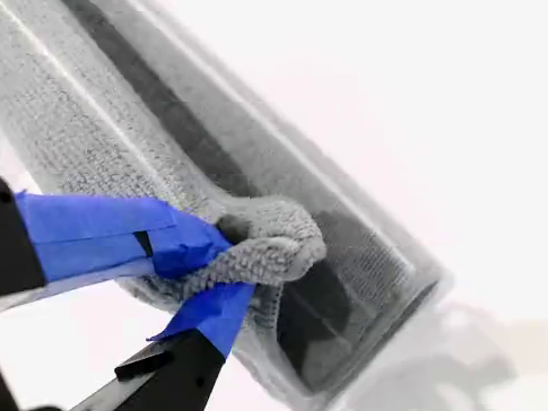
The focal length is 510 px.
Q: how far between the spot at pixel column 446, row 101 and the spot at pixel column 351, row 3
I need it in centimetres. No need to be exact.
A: approx. 5 cm
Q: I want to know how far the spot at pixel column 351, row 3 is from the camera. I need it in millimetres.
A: approx. 180 mm
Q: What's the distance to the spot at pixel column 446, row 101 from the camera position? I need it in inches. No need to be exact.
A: approx. 7 in
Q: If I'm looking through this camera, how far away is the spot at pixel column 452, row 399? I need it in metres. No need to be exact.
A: approx. 0.18 m
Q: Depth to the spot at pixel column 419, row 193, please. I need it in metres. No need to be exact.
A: approx. 0.18 m
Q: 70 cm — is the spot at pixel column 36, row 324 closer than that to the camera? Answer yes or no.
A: yes
